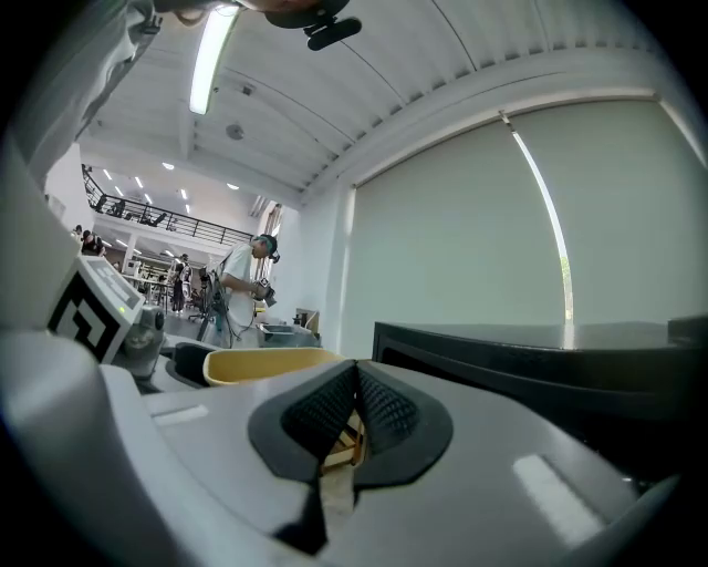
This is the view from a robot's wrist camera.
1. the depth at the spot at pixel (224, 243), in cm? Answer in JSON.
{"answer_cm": 572.1}
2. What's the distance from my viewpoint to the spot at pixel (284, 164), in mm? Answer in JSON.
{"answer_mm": 1953}
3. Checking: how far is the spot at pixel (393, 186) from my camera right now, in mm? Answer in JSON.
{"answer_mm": 1492}
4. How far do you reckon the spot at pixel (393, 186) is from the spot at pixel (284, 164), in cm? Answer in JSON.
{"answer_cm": 158.5}
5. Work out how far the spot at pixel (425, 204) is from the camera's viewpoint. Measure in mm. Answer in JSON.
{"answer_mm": 1212}
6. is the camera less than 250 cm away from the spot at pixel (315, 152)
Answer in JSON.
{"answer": true}
